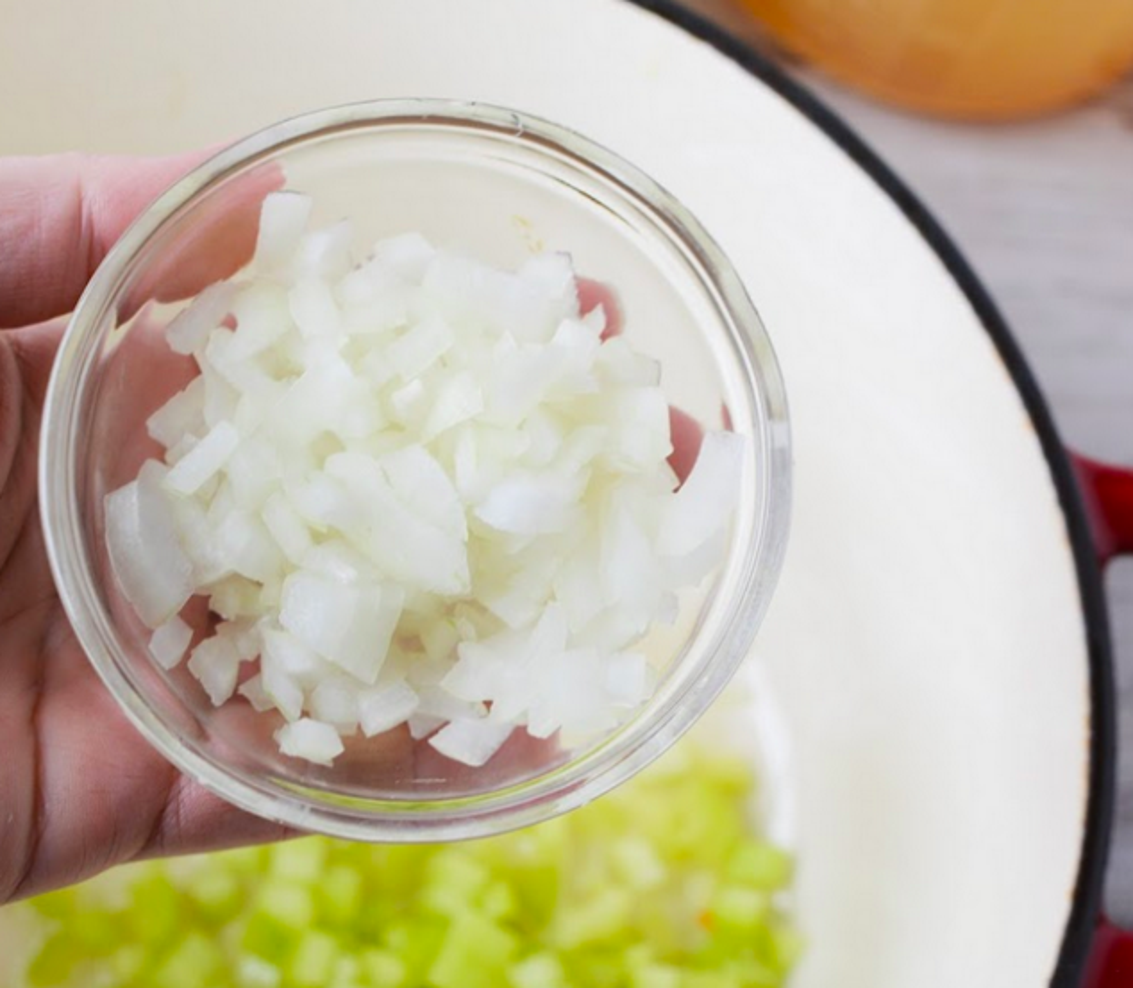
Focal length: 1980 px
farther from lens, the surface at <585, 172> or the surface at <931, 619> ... The surface at <931, 619>
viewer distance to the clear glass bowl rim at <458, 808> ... 23.3 centimeters
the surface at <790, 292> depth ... 29.3 centimeters
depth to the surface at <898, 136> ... 33.0 centimeters
